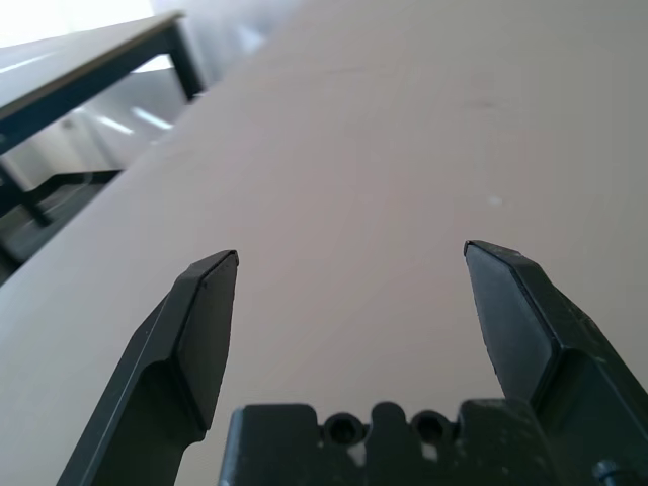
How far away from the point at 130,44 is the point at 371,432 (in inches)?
45.64

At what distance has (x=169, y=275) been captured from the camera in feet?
0.730

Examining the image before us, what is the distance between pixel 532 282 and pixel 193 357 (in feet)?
0.252

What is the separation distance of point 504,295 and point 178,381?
77mm

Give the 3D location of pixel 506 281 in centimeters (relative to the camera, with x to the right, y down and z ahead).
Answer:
(4.4, 0.9, 9.6)

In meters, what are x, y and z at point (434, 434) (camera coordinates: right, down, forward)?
(0.017, 0.030, 0.064)

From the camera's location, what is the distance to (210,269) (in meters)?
0.105

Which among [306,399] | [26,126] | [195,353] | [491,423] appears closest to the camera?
[491,423]

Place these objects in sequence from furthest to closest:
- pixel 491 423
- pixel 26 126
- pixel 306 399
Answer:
1. pixel 26 126
2. pixel 306 399
3. pixel 491 423

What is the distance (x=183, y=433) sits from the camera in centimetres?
8.5

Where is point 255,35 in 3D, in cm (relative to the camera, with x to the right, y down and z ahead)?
(-26.5, -80.1, 151.2)

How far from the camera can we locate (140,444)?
7.1cm

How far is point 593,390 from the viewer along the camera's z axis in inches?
2.82

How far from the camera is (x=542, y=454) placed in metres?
0.056

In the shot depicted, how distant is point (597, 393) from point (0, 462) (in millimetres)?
202

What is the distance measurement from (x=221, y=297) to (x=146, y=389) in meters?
0.035

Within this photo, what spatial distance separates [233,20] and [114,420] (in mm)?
1707

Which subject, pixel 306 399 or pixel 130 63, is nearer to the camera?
pixel 306 399

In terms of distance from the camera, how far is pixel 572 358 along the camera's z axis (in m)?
0.074

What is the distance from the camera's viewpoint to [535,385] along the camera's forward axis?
82mm

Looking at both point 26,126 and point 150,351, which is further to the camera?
point 26,126

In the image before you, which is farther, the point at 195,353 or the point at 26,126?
the point at 26,126

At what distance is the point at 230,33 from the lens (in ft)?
5.034
